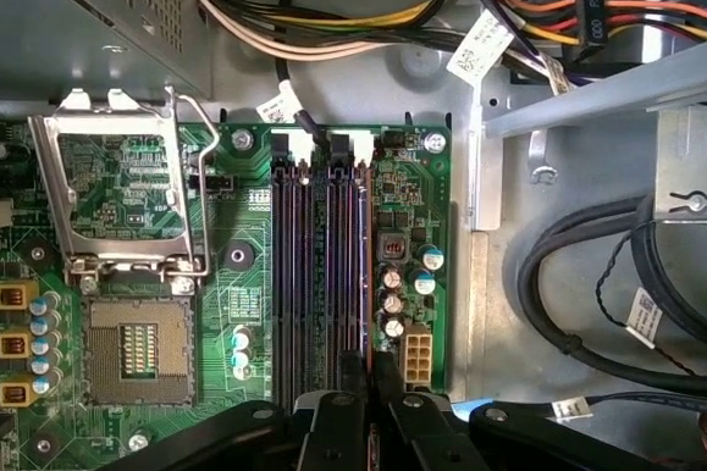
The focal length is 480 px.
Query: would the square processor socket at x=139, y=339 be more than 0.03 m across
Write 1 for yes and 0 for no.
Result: 1
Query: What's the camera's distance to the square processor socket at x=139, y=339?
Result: 0.18 m
